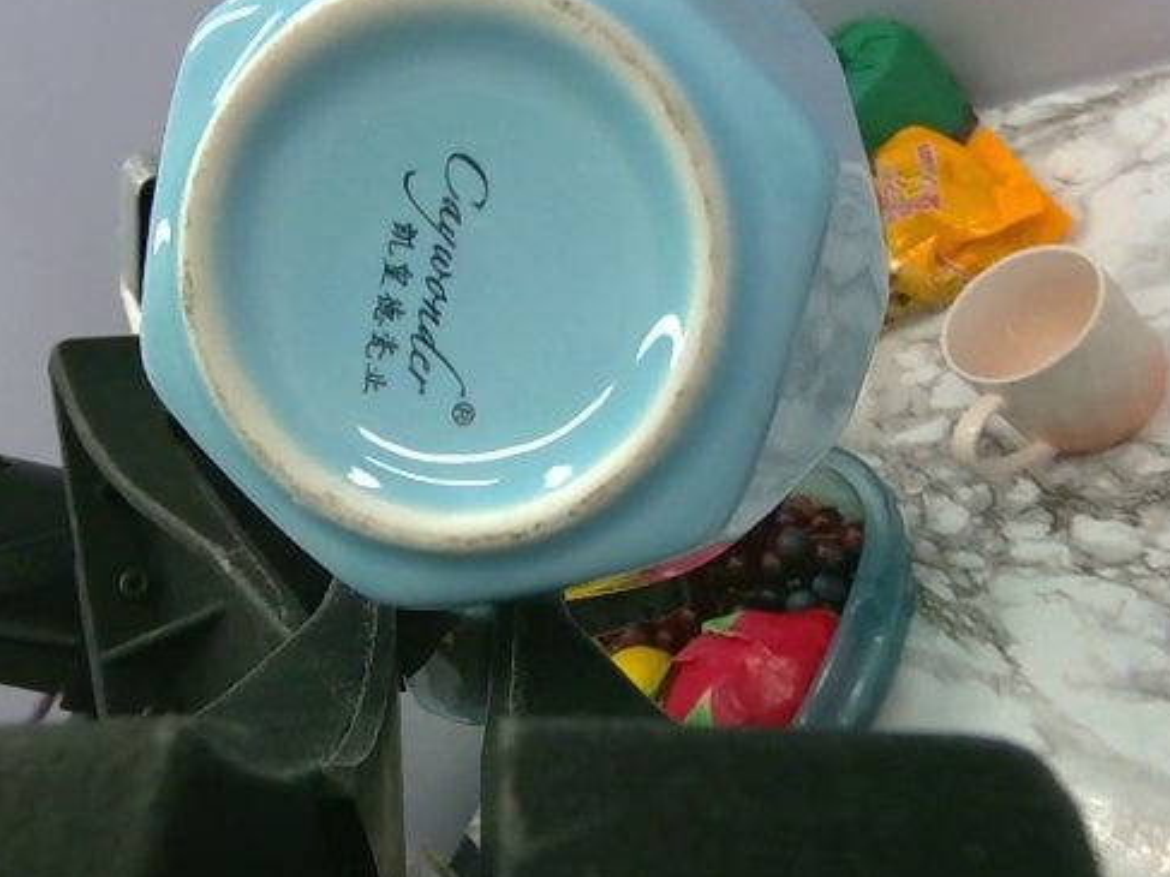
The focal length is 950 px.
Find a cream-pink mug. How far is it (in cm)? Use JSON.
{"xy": [1063, 361], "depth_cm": 47.3}
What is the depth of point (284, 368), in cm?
7.7
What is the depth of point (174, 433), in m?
0.213
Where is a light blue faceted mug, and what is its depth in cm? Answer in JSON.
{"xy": [512, 277], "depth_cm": 7.3}
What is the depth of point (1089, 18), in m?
0.630
